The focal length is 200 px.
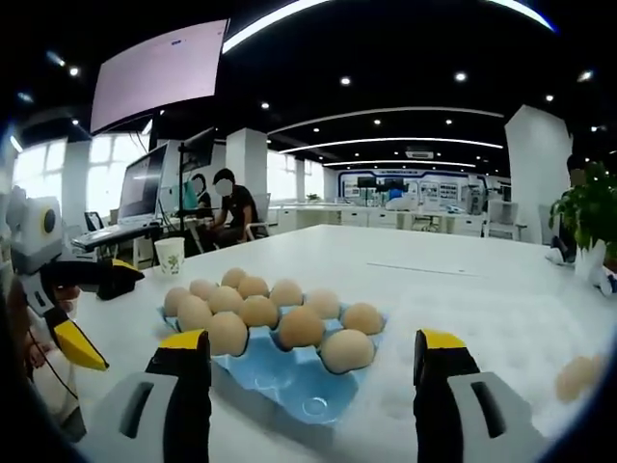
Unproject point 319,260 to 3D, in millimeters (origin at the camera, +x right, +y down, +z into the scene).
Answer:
(19, 54, 504)

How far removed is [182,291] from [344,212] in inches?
110.67

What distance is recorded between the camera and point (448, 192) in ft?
14.841

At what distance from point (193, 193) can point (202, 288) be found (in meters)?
1.687

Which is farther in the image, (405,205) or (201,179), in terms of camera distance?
(405,205)

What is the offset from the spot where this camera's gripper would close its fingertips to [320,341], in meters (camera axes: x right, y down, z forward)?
(-0.004, 0.030, 0.026)

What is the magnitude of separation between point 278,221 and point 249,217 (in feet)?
4.906

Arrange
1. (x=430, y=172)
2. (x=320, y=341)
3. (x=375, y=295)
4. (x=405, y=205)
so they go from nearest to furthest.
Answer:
(x=320, y=341) < (x=375, y=295) < (x=405, y=205) < (x=430, y=172)

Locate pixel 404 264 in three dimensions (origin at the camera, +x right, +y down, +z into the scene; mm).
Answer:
(224, 62, 456)

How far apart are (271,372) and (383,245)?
0.593 meters

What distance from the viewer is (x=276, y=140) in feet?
17.068

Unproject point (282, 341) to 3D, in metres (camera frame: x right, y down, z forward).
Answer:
(-0.024, 0.087, 0.156)

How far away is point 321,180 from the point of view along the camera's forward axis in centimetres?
569.0

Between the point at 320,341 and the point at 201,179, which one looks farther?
the point at 201,179

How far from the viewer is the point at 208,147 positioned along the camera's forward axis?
1.422 metres

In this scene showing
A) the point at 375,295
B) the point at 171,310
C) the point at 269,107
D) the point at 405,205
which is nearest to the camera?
the point at 171,310

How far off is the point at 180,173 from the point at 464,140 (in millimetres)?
5748

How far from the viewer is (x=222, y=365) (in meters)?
0.121

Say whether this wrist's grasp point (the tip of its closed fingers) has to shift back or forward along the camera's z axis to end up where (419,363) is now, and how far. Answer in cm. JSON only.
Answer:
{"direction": "back", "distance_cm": 5.9}

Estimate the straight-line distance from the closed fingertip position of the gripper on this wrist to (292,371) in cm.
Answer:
5.0

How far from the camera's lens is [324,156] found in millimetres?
5609

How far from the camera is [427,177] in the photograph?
16.468ft

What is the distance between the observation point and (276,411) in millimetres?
113

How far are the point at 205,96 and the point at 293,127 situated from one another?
4484 millimetres

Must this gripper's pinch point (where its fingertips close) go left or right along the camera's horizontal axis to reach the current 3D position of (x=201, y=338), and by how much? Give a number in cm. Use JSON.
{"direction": "left", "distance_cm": 7.1}

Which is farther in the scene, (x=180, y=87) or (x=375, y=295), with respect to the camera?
(x=180, y=87)

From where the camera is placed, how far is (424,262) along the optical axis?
0.459 meters
